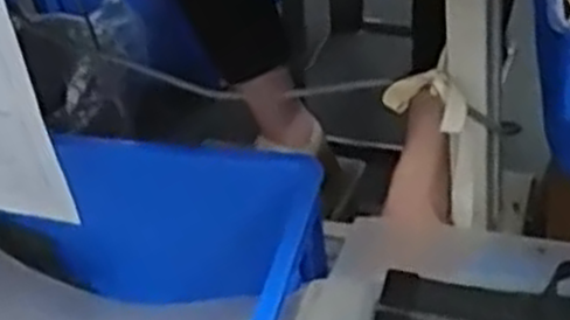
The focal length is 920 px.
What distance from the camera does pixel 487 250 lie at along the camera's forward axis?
77.6 centimetres

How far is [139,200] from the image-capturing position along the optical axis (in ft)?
3.40

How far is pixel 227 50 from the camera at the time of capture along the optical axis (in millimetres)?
1520

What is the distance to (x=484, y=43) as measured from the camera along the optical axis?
2.597ft

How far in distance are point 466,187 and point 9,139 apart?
411 millimetres

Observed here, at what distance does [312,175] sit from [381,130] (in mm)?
439

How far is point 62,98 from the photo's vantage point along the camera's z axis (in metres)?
1.31

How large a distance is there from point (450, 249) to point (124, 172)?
383mm

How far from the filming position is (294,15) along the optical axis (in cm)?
148.1

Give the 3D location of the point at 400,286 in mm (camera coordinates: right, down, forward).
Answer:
(94, 102, 749)

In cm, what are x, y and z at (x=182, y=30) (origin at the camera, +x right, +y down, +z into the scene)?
(-15.8, -20.1, 143.0)

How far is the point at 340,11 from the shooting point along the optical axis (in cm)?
183.3

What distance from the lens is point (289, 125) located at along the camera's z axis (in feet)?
4.29

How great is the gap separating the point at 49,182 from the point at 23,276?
26.8 centimetres

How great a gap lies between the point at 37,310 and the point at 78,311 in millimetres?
42

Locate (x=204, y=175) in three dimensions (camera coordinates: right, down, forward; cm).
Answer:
(-8.5, 1.6, 100.9)

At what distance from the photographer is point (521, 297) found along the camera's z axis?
73.2cm
